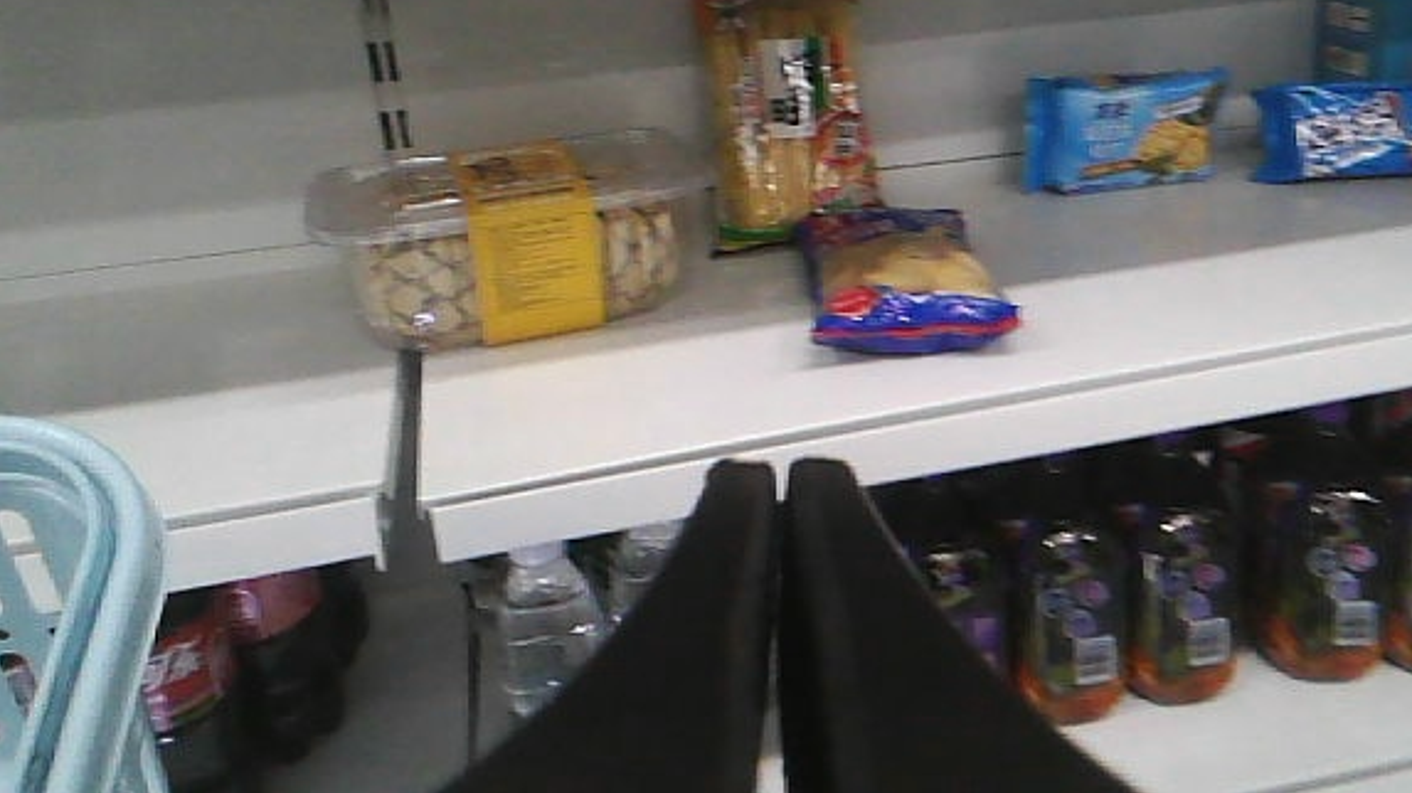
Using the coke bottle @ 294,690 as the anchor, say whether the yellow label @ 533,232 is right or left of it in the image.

right

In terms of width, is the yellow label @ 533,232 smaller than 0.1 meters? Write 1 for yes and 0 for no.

1

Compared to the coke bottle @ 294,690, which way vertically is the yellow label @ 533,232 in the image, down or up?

up

